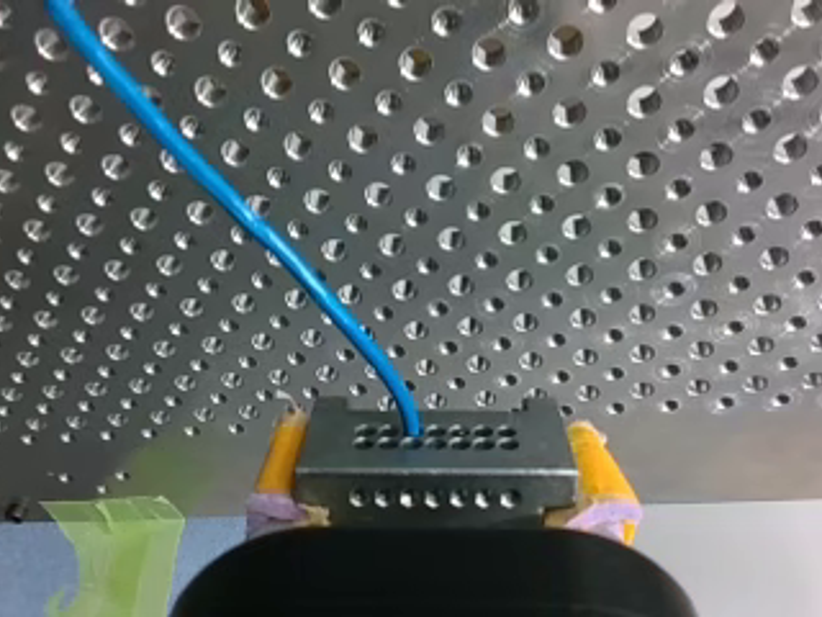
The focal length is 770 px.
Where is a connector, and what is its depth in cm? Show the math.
Location: (432, 484)
Opposite edges: (296, 460), (576, 467)
Apparent size = √((576 − 296)² + (467 − 460)²) = 280 px
Real size ≈ 4.1 cm
Distance = focal length × real size / apparent size = 770 × 4.1 / 280 = 11.3 cm
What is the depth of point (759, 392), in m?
0.29
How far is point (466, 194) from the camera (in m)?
0.24
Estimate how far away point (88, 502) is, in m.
0.39
